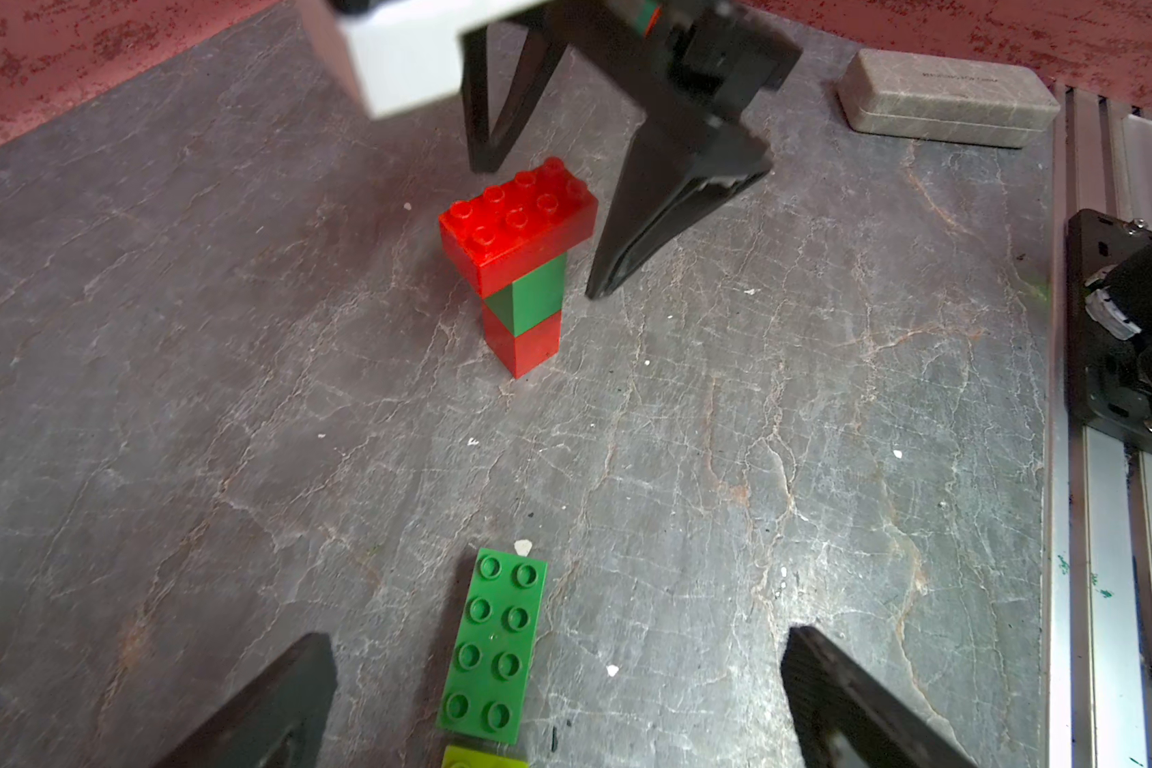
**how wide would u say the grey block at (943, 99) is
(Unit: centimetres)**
Somewhere near 7.0 cm.

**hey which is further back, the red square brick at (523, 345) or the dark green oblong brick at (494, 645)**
The red square brick is deeper.

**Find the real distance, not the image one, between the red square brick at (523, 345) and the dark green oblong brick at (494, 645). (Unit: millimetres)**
I get 136 mm.

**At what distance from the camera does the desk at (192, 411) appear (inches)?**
About 9.7 in.

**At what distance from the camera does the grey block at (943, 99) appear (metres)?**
0.382 m.

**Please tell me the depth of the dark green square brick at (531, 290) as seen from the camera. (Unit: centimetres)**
21.9 cm, roughly.

